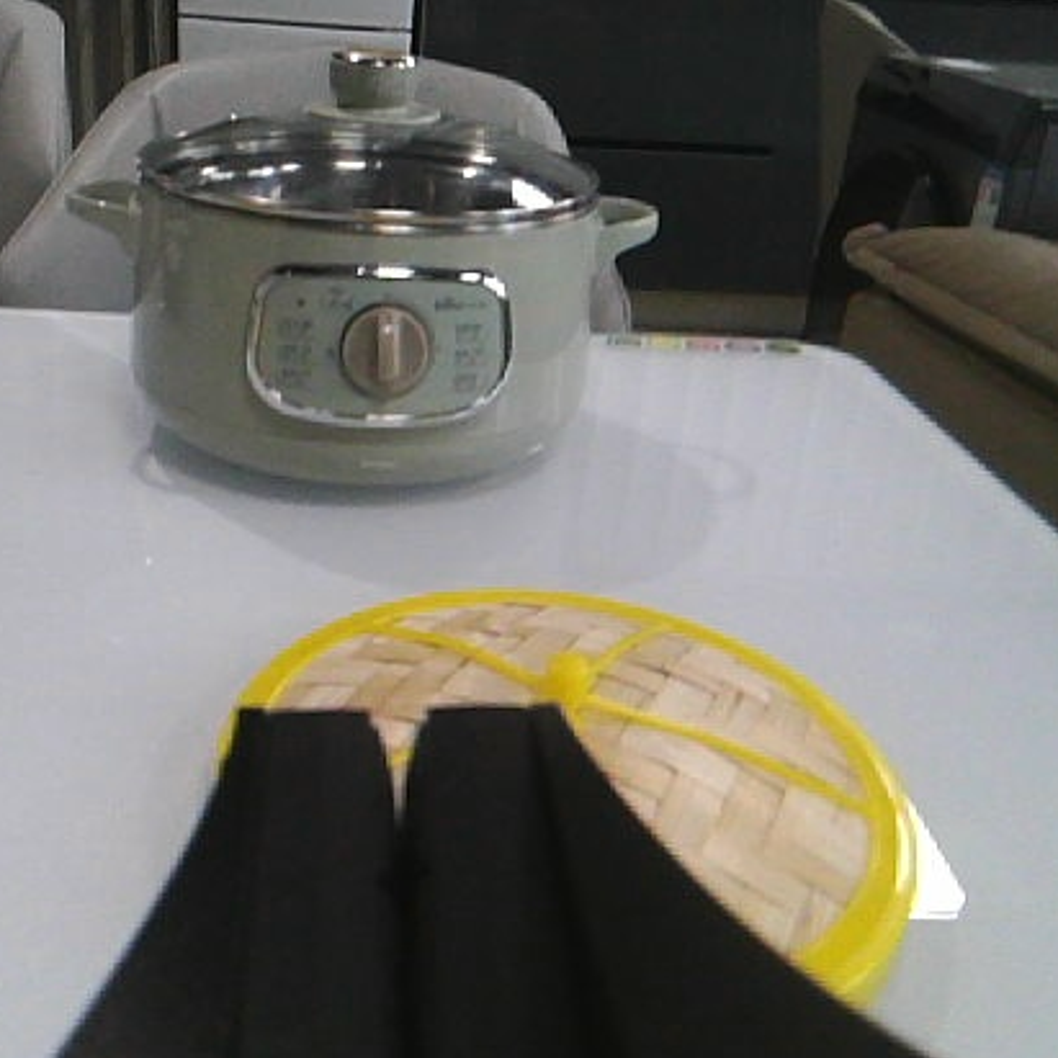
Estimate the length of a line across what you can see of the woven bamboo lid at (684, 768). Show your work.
Real size ~ 20.8 cm
Edges: (359, 613), (912, 877)
Apparent size = sqrt((912 - 359)**2 + (877 - 613)**2) = 613 px
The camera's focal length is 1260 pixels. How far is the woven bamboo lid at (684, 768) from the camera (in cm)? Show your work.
Distance = focal length * real size / apparent size = 1260 * 20.8 / 613 = 42.8 cm
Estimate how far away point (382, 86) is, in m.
0.64
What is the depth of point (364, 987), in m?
0.08
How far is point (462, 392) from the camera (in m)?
0.59
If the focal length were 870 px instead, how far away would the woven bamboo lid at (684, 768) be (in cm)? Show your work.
Distance = focal length * real size / apparent size = 870 * 20.8 / 613 = 29.5 cm
